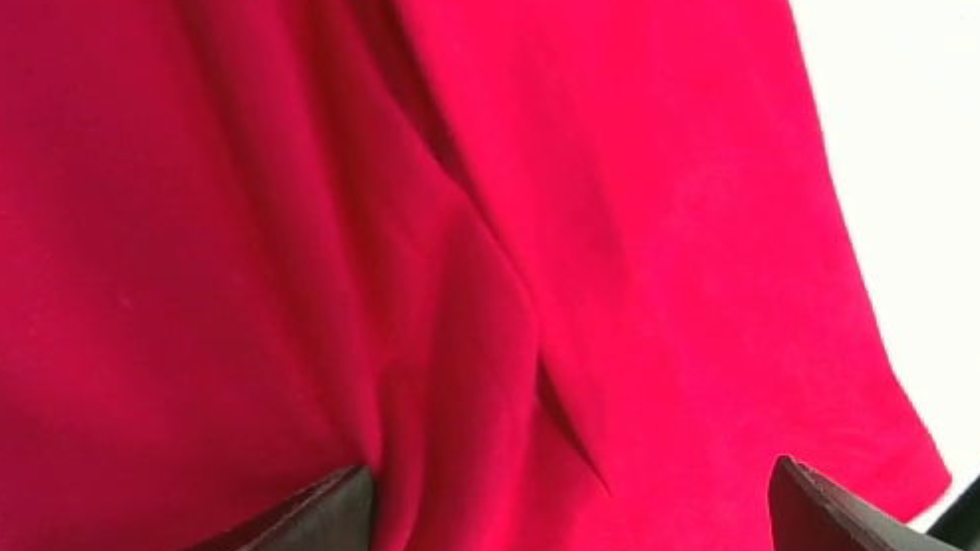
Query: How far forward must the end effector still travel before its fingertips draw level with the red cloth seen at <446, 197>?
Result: 0.039 m
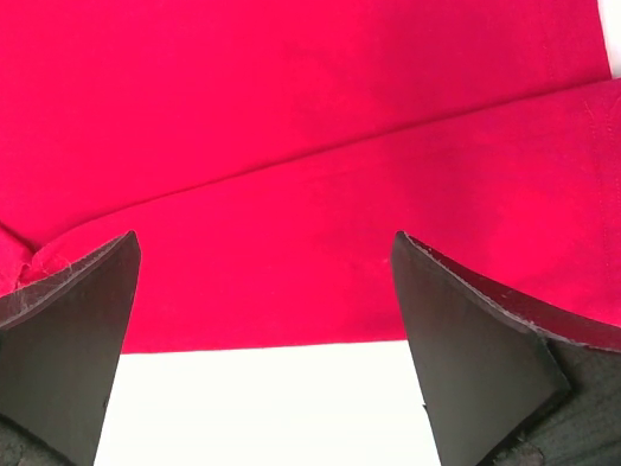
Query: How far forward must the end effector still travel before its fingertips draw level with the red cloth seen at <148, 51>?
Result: 0.184 m
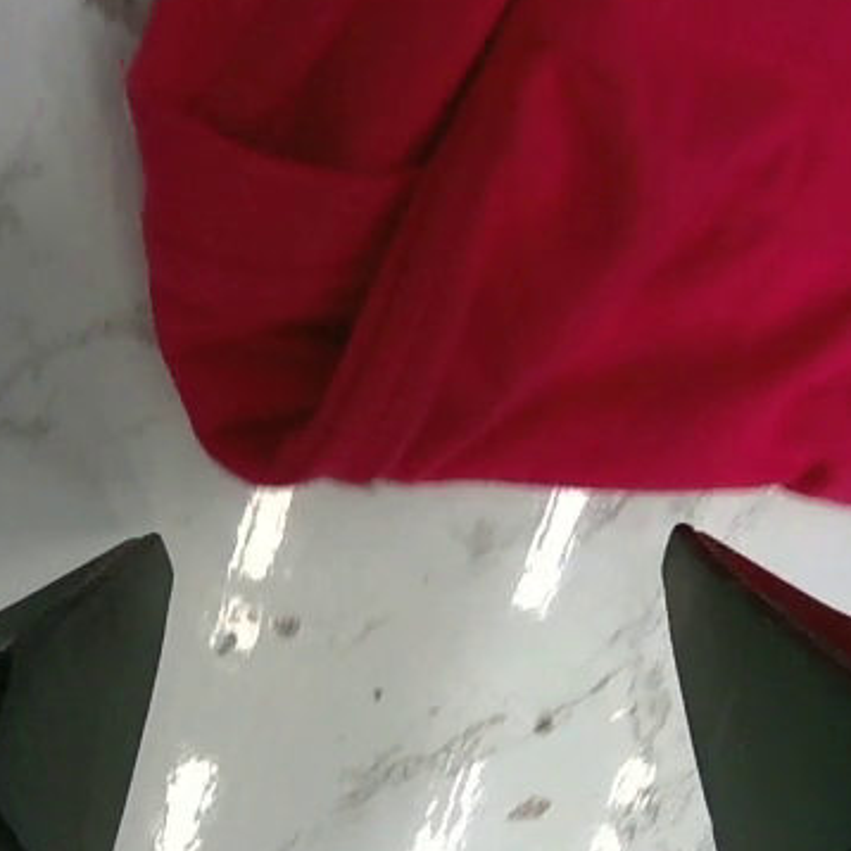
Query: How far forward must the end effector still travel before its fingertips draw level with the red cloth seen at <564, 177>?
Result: 0.044 m
